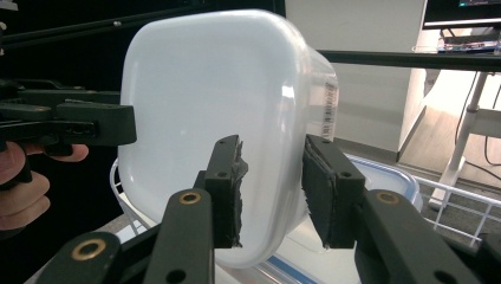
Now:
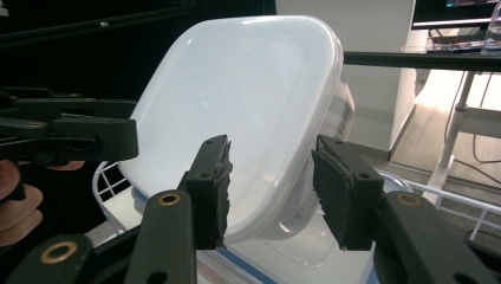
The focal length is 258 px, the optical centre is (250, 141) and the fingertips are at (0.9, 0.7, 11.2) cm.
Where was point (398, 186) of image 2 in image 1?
[406, 181]
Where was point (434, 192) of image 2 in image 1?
[441, 187]
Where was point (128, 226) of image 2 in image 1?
[145, 219]
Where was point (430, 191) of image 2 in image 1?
[438, 186]
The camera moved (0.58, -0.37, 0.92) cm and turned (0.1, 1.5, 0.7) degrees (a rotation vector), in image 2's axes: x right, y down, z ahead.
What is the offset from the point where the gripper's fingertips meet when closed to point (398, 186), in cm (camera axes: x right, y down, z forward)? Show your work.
In image 1: (406, 181)
Lens distortion: small
Corrected for the turn = (406, 181) rotated by (-0.1, -1.5, -0.7) degrees = (397, 179)
Shift in y = 179 - 186 = -7 px, too small to triangulate
Depth ≈ 18.0 cm
Right of the camera ≈ 10.5 cm
Down from the camera ≈ 3.1 cm
Offset = (right, down, depth) - fingertips = (10.5, 3.1, 18.0) - (0.9, 0.7, 11.2) = (9.6, 2.4, 6.8) cm
Between the fingers? no
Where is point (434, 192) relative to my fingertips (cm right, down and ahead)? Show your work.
In image 1: (441, 187)
Lens distortion: small
Corrected for the turn = (441, 187) rotated by (-0.1, -1.5, -0.7) degrees = (431, 184)
Shift in y = 184 - 192 = -8 px, too small to triangulate
Depth ≈ 19.5 cm
Right of the camera ≈ 14.1 cm
Down from the camera ≈ 3.9 cm
Offset = (right, down, depth) - fingertips = (14.1, 3.9, 19.5) - (0.9, 0.7, 11.2) = (13.2, 3.2, 8.3) cm
Between the fingers? no
